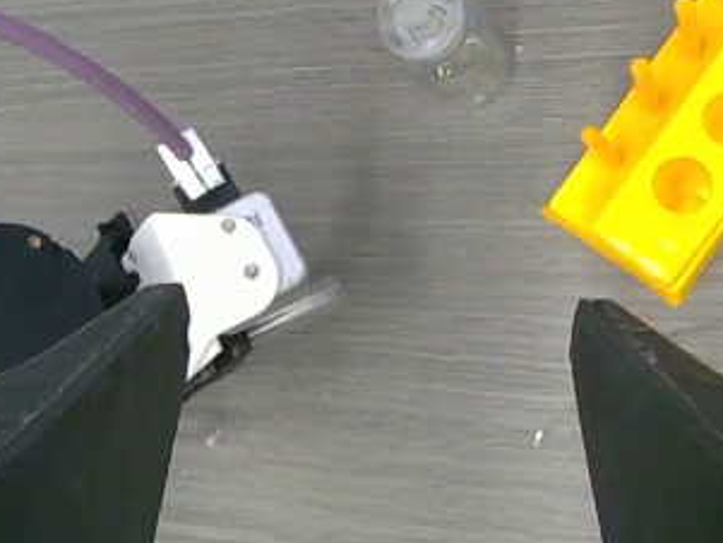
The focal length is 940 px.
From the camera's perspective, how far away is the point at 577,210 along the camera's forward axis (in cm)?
44.4

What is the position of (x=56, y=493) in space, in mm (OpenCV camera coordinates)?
(-30, 22, 95)

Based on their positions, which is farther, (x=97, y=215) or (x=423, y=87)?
(x=97, y=215)

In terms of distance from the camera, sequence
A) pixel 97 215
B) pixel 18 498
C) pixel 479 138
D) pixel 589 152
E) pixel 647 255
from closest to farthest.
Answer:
pixel 18 498
pixel 647 255
pixel 589 152
pixel 479 138
pixel 97 215

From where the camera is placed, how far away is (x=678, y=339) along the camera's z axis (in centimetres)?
43.9

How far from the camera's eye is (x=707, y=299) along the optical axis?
0.435 metres

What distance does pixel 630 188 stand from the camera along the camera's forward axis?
362 millimetres

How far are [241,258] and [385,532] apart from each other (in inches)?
7.75

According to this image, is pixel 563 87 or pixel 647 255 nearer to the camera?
pixel 647 255

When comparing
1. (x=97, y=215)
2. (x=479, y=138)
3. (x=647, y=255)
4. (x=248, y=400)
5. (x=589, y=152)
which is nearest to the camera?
(x=647, y=255)

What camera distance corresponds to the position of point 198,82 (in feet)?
1.758

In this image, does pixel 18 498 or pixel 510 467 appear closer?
pixel 18 498

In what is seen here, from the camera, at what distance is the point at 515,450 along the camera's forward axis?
0.462 metres

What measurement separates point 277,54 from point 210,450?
8.65 inches

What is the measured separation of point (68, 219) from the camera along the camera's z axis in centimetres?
55.9

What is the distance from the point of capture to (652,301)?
444 millimetres

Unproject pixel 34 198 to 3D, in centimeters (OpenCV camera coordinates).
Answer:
(-19.5, -4.5, 56.8)

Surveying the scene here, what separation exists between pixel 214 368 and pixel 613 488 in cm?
28.7

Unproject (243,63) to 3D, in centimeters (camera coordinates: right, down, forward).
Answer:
(-6.6, -11.8, 52.7)

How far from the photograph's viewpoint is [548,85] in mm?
468

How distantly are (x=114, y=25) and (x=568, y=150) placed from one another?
0.283m

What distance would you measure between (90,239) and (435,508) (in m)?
0.250

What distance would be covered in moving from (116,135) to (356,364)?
19.9cm
